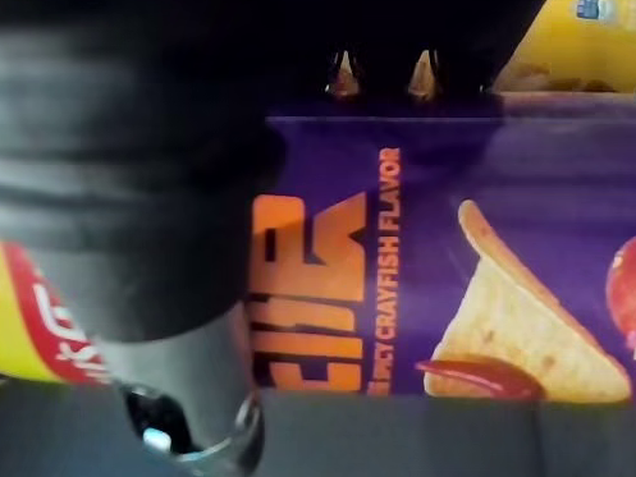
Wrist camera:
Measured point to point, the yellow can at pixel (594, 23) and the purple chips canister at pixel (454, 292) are 183 millimeters apart.
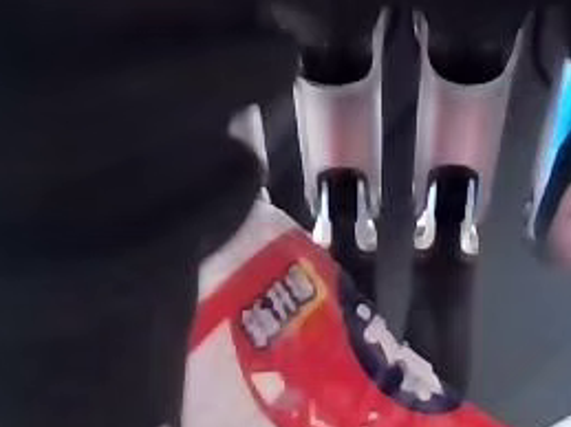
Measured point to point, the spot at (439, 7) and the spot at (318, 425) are 58 millimeters apart.
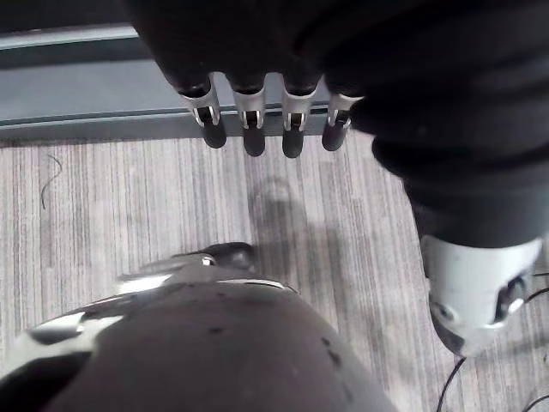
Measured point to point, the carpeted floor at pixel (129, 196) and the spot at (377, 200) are 584 millimeters apart.
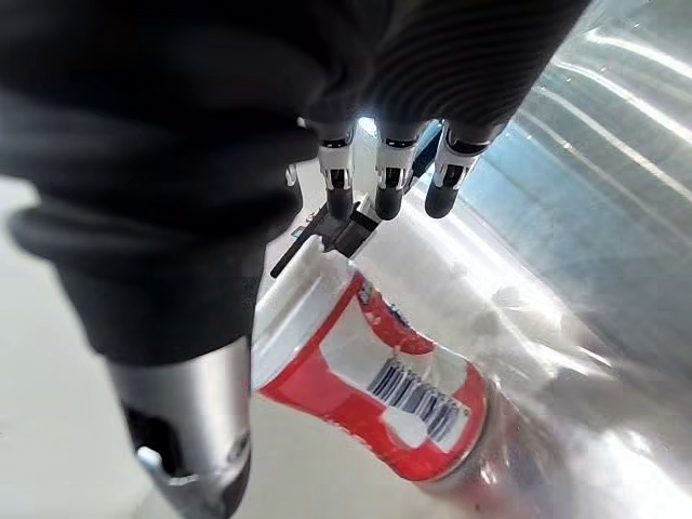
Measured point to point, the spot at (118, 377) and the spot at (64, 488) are 717 millimeters apart.
